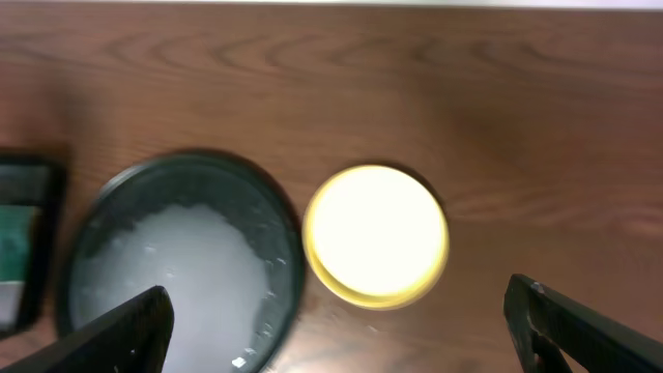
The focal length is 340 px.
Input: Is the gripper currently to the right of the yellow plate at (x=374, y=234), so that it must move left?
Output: No
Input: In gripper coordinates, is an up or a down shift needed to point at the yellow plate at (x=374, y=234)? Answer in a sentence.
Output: In the gripper frame, the vertical direction toward the yellow plate at (x=374, y=234) is down.
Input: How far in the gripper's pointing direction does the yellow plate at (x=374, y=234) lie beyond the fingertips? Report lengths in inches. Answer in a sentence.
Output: For the fingertips to be even with the yellow plate at (x=374, y=234), the arm must advance 13.0 inches.
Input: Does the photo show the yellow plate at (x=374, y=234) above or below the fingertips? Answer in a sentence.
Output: In the photo, the yellow plate at (x=374, y=234) is above the fingertips.
